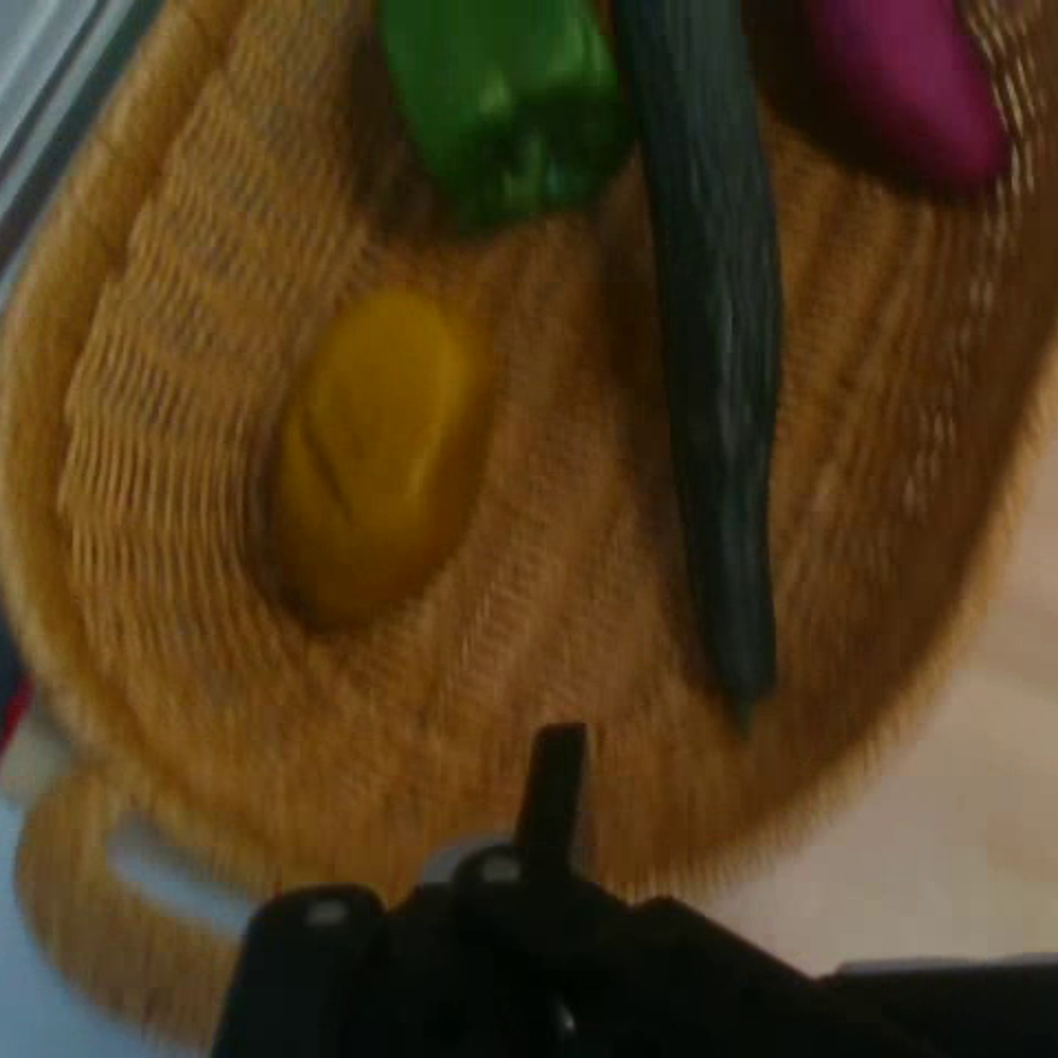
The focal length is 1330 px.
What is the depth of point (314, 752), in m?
0.37
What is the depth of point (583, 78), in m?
0.37
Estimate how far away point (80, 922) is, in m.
0.34
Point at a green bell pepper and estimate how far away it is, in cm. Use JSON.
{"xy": [505, 82], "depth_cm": 36.9}
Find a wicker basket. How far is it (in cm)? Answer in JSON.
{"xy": [245, 192], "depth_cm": 40.6}
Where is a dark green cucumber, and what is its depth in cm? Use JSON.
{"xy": [682, 45], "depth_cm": 35.9}
